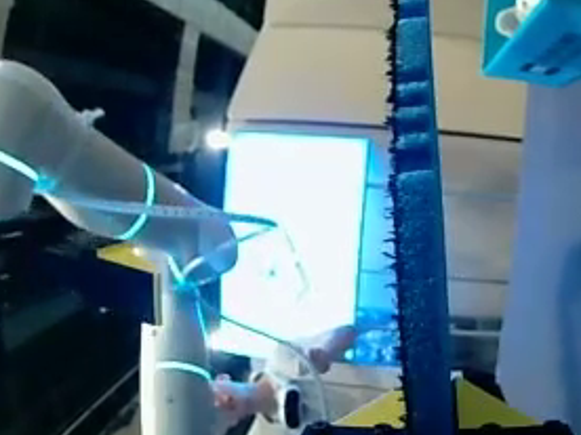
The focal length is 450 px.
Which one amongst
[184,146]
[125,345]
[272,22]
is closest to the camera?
[272,22]

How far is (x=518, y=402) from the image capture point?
0.730m

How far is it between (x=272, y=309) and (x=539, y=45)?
1774 millimetres

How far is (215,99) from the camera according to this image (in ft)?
19.126

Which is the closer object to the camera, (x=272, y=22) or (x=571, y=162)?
(x=571, y=162)

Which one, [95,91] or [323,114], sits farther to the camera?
[95,91]

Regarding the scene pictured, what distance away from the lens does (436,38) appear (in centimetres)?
208.9

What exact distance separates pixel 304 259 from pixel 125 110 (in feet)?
12.732

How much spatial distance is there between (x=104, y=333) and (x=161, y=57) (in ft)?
11.095

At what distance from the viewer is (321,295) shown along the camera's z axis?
2.002 metres

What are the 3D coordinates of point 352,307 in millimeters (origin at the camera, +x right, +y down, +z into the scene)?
(273, 410, 1976)

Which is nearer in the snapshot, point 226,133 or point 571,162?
point 571,162

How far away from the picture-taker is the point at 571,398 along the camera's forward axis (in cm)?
48.3

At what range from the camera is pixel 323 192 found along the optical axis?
6.499 feet

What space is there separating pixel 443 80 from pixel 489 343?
4.479 feet

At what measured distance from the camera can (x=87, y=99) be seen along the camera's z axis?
443.0 centimetres

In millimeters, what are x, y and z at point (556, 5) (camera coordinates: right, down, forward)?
(230, -202, 320)

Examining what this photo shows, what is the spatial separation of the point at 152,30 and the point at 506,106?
450.9 cm

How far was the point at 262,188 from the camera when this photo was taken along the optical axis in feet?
6.703

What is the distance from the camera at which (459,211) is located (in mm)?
1993

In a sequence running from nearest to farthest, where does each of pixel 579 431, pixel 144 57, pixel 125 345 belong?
pixel 579 431 < pixel 144 57 < pixel 125 345

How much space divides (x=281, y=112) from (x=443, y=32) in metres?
0.944

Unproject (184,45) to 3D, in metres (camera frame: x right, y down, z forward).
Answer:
(-1.525, -2.192, 5.458)
